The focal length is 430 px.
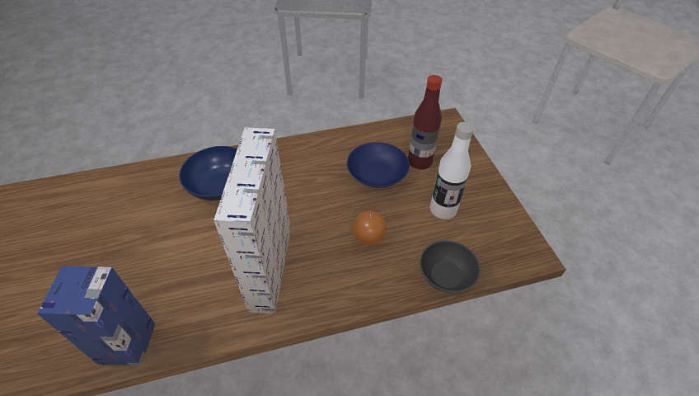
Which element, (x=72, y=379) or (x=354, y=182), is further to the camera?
(x=354, y=182)

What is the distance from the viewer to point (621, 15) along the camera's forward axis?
1943 millimetres

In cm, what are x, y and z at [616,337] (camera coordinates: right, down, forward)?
(88.8, 46.3, 144.8)

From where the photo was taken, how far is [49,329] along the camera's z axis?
773 mm

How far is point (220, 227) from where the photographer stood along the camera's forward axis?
59.9 cm

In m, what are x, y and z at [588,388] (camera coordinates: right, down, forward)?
(0.735, 0.588, 1.339)

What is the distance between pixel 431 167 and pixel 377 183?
144 millimetres

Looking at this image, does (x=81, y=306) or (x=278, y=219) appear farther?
(x=278, y=219)

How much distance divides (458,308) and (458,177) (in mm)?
808

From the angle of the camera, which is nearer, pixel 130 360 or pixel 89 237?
pixel 130 360

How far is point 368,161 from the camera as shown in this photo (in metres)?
1.049

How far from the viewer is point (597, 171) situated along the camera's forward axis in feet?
6.401

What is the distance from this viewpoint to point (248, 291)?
2.414 ft

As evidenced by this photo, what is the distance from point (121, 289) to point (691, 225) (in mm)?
2045

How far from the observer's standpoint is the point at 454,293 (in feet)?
2.613

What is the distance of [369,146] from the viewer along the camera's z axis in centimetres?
105.1

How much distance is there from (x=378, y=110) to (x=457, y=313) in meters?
1.129

